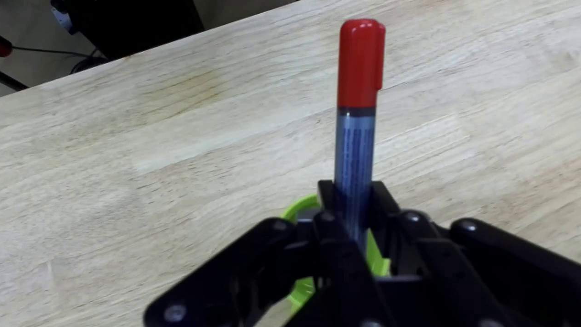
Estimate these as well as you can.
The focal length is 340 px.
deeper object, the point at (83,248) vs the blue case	No blue case in view
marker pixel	(358,104)
